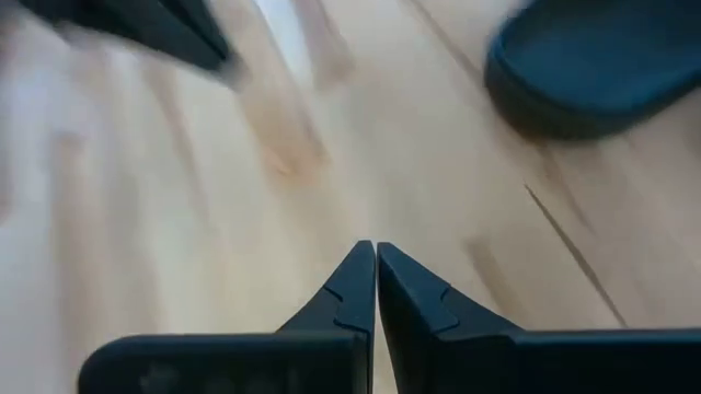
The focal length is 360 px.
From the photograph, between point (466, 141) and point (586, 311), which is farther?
point (466, 141)

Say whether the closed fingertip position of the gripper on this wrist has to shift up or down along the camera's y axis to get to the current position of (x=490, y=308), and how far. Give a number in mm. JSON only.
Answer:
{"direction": "down", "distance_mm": 34}

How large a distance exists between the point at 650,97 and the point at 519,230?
78mm

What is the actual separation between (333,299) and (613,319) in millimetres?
153

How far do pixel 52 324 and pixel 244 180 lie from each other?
161mm

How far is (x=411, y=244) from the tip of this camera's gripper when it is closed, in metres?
0.082

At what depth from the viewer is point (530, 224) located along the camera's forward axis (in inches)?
6.94

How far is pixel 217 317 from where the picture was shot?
0.204 m

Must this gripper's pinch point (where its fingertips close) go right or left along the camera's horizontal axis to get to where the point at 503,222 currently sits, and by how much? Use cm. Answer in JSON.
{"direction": "right", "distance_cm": 6.7}

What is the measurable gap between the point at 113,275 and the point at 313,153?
0.155 meters

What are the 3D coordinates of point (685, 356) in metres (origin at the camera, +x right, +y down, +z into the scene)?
(0.033, 0.016, 0.035)

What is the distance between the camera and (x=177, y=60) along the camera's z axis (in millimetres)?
148

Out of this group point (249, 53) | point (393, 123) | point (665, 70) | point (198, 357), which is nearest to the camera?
point (198, 357)

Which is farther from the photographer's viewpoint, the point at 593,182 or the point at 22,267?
the point at 22,267

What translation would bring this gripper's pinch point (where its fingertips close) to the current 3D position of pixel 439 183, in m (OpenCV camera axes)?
(0.038, -0.027, 0.085)

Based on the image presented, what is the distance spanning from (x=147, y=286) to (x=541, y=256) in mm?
228

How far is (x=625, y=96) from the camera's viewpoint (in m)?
0.153

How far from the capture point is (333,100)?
22.8cm

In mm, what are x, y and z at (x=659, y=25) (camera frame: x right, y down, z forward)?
(139, -78, 159)

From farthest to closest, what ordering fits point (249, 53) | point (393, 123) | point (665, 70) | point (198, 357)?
point (249, 53) > point (393, 123) > point (665, 70) > point (198, 357)

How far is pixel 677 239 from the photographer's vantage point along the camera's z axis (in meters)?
0.158

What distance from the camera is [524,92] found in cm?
16.9

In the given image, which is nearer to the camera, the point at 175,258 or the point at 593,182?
the point at 593,182

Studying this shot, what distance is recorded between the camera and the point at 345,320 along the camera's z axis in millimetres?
61

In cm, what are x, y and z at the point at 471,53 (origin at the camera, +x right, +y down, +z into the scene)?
(7.3, -8.7, 21.2)

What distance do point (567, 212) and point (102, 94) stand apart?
34.5cm

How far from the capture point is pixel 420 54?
222 mm
